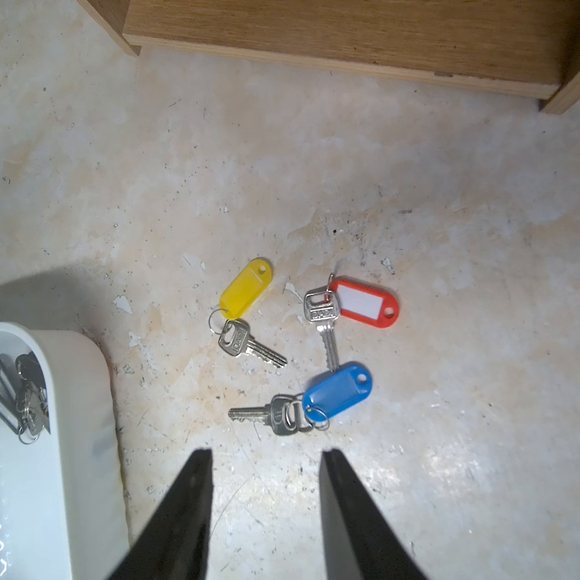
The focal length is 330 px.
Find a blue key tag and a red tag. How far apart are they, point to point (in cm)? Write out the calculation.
Blue key tag: at (344, 389), depth ~ 21.4 cm
Red tag: at (366, 305), depth ~ 21.4 cm
Offset across the image ~ 5.4 cm
Depth offset = 21.4 - 21.4 = 0.0 cm
Straight-line distance = sqrt(offset across the image**2 + depth offset**2) = sqrt(5.4**2 + 0.0**2) = 5.4 cm
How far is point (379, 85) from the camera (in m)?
0.221
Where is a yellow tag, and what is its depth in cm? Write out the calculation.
Position in the image: (253, 279)
Edge pixels: (222, 314), (268, 263)
Size in pixels = sqrt((268 - 222)**2 + (314 - 263)**2) = 69 px
Actual size ~ 4.9 cm
Depth = focal length * actual size / size in pixels = 330 * 4.9 / 69 = 23.4 cm
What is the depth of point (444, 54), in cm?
19.3
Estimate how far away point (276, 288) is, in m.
0.234
